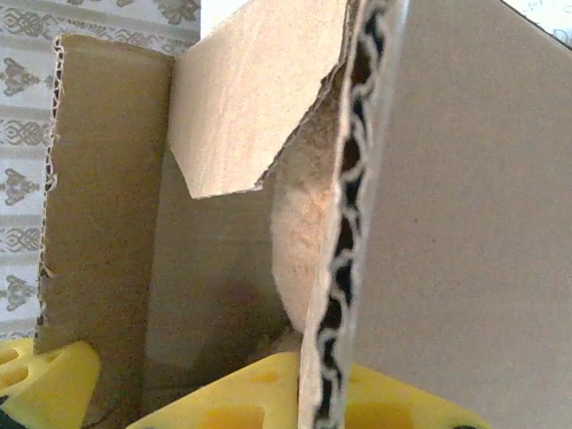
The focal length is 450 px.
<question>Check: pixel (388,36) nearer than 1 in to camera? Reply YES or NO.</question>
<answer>NO</answer>
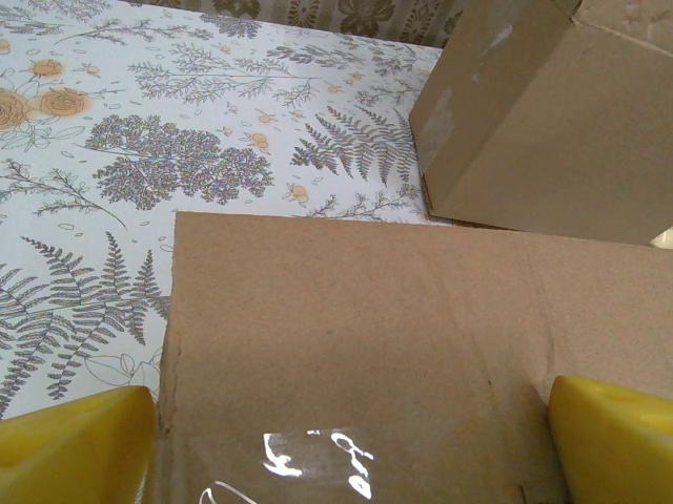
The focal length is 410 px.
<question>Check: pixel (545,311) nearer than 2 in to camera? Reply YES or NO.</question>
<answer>NO</answer>
